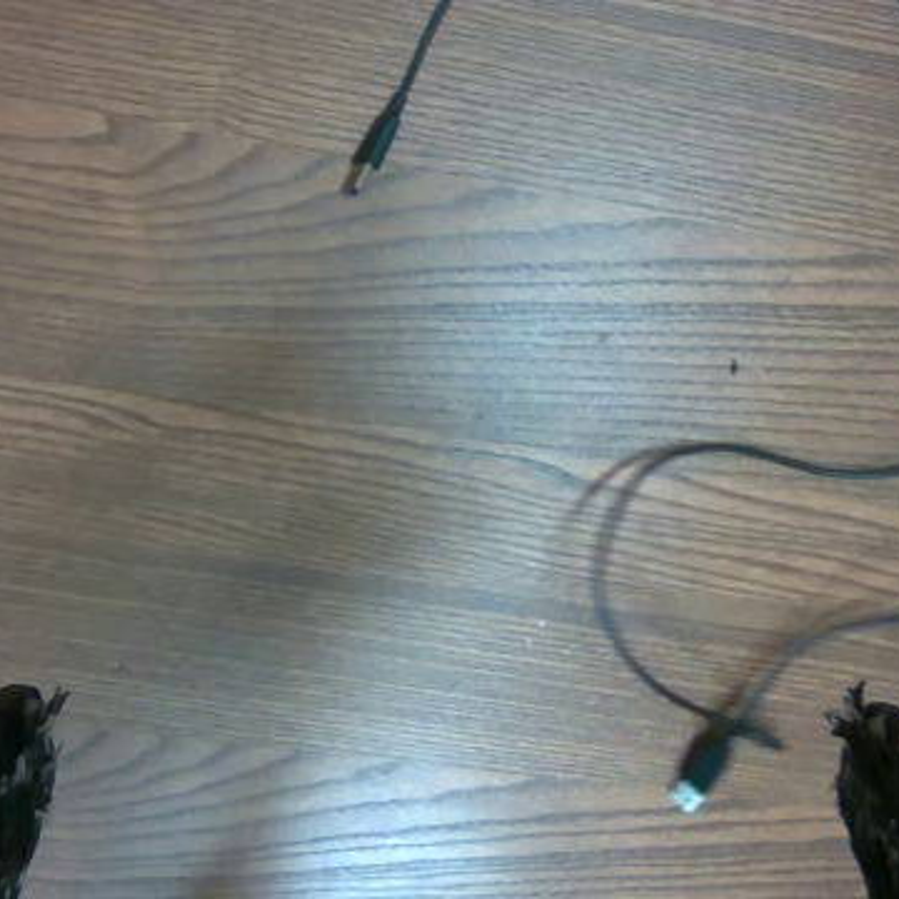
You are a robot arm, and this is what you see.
Fingertips: closer than 500 millimetres to the small plug at (385,128)?
Answer: yep
